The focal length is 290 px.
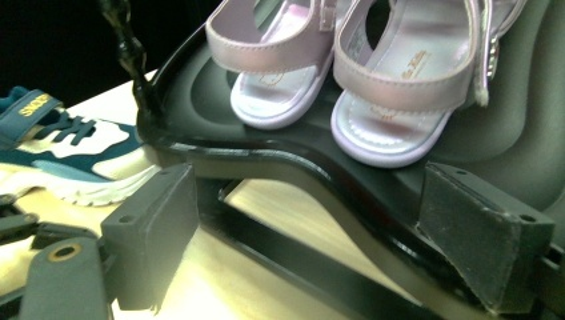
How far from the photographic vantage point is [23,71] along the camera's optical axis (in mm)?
825

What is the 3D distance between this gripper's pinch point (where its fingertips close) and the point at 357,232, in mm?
42

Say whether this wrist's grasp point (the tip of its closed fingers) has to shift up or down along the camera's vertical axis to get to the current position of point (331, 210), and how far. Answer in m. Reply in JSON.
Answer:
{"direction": "down", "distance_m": 0.019}

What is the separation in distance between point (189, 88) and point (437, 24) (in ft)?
0.554

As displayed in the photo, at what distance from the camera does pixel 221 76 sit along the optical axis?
0.213 meters

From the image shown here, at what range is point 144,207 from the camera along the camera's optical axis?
0.214ft

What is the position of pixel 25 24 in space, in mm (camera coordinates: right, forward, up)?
(-680, 765, 358)

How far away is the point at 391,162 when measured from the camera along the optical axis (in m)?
0.140

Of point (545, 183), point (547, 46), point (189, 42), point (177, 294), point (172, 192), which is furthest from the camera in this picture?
point (189, 42)

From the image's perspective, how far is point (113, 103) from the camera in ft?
1.430

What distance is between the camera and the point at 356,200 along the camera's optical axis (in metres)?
0.131

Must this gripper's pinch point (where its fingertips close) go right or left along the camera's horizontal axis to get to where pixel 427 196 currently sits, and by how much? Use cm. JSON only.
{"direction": "right", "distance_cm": 3.4}

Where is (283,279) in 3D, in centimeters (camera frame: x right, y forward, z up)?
(0.1, 21.6, -8.9)

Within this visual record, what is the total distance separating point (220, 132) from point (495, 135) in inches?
5.81

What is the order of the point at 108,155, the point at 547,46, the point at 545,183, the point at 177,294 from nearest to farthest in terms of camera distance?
the point at 545,183 → the point at 547,46 → the point at 177,294 → the point at 108,155

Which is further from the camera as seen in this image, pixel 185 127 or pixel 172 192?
pixel 185 127

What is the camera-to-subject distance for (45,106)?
10.42 inches

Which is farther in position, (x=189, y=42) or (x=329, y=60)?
(x=189, y=42)

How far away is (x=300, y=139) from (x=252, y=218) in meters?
0.112

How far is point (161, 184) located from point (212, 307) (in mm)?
162

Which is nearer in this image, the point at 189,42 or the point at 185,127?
the point at 185,127

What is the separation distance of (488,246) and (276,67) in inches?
4.36

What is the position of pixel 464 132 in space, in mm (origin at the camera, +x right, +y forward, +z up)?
(93, 147, 14)

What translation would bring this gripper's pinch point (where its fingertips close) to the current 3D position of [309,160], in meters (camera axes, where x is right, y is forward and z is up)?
(0.006, 0.038, 0.006)

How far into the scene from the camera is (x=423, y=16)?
0.171 metres

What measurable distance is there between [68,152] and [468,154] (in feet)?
1.013

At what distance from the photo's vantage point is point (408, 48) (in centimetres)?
17.0
